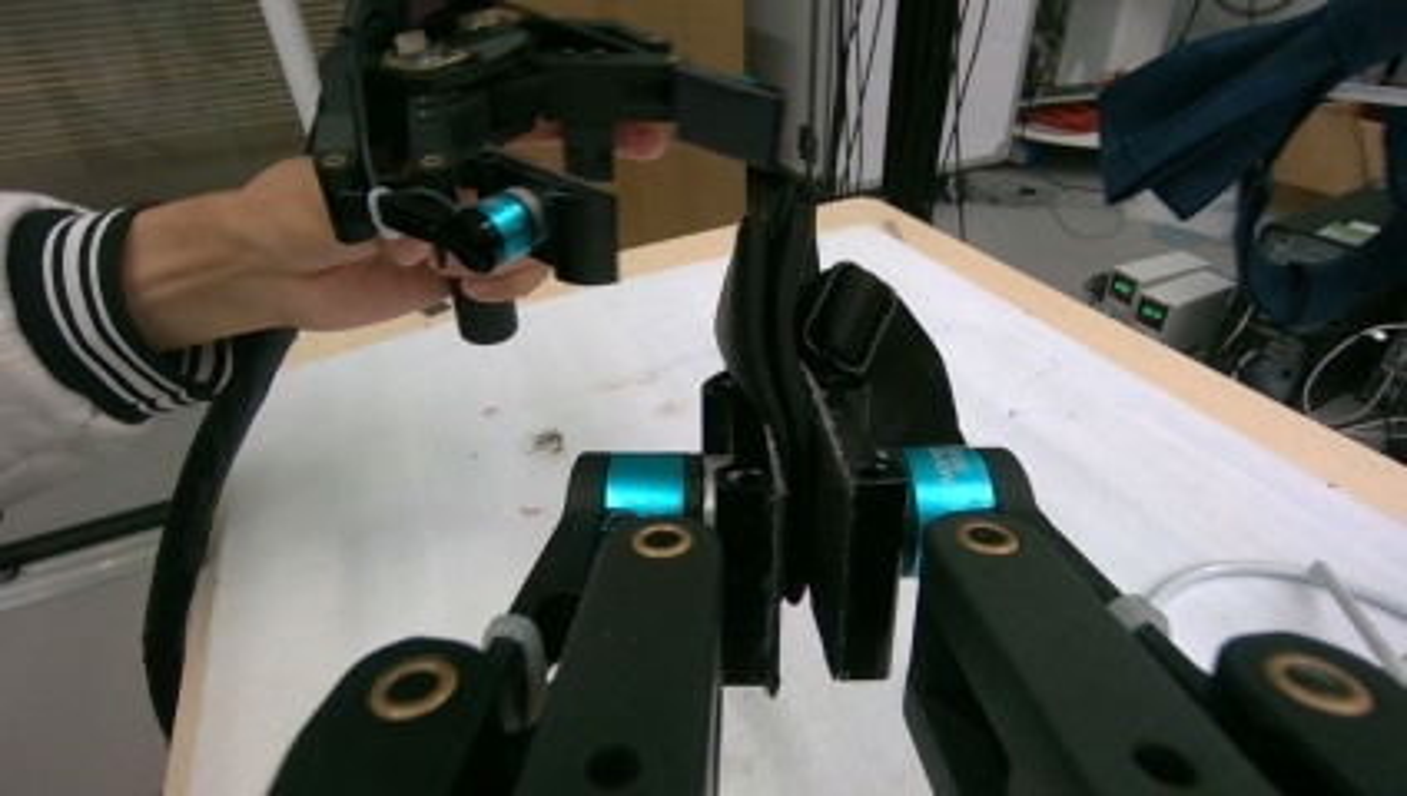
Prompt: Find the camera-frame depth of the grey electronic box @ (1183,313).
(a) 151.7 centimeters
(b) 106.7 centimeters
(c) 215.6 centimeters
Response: (a) 151.7 centimeters

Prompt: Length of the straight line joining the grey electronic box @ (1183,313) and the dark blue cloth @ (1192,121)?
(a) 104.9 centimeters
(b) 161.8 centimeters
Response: (b) 161.8 centimeters

